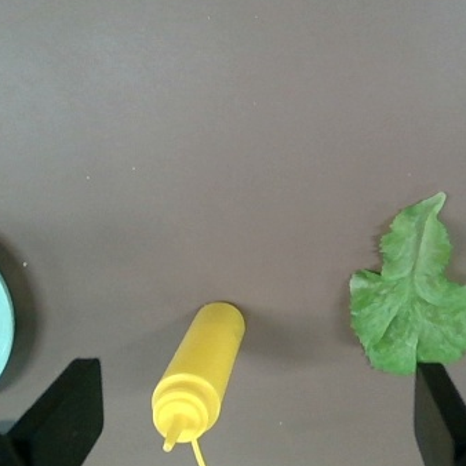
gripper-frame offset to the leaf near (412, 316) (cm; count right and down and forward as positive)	(+12, +10, +30)
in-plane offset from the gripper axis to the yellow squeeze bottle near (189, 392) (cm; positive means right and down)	(-6, +10)
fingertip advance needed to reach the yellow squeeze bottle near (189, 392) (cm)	18
